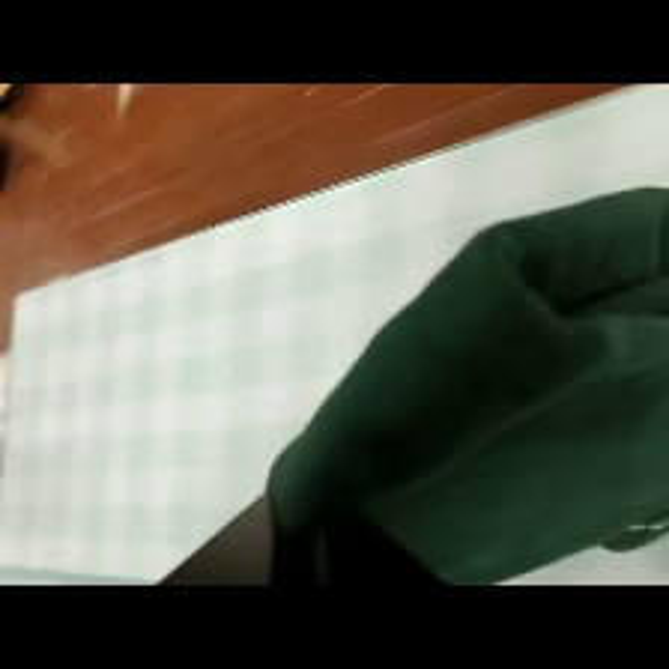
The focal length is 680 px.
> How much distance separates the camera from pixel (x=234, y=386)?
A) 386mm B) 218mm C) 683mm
C)
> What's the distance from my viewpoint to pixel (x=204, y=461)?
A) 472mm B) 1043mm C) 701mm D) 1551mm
C)
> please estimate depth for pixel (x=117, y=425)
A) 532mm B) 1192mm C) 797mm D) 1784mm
C)
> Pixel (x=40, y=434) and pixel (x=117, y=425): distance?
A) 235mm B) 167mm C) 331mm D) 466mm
B)
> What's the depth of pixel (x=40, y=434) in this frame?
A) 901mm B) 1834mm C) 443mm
A)
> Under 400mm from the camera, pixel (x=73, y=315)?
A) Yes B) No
B)
